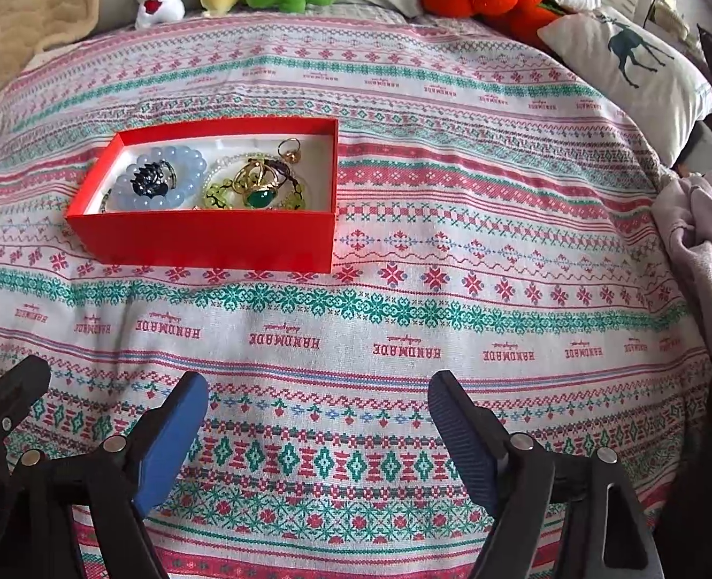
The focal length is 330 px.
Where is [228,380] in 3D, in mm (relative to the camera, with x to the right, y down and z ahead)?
(-71, 51, 170)

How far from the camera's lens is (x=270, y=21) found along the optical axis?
1.093 ft

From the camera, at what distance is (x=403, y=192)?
25.0cm

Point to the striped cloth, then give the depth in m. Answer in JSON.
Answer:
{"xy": [437, 269], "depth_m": 0.211}

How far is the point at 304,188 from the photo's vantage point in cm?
19.5

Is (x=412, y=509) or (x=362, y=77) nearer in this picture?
(x=412, y=509)

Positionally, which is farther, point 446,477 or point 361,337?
point 361,337

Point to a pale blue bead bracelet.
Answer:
(194, 165)

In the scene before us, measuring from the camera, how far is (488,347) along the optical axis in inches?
7.64

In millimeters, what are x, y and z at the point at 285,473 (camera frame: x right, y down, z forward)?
(-32, 90, 140)

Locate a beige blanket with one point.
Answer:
[9, 17]

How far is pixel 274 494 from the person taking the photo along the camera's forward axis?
0.132m

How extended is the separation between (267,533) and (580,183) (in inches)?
15.83

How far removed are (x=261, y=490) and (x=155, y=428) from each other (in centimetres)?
8.7

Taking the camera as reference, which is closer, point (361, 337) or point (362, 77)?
point (361, 337)

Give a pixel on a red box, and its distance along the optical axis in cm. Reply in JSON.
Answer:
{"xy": [207, 239], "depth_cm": 17.7}

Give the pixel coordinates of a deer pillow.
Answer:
(634, 71)

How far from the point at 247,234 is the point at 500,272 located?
17.2cm

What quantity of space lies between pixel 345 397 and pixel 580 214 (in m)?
0.284

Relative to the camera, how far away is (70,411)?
137mm

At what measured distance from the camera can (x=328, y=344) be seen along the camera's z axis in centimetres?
18.2

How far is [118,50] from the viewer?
0.299 metres
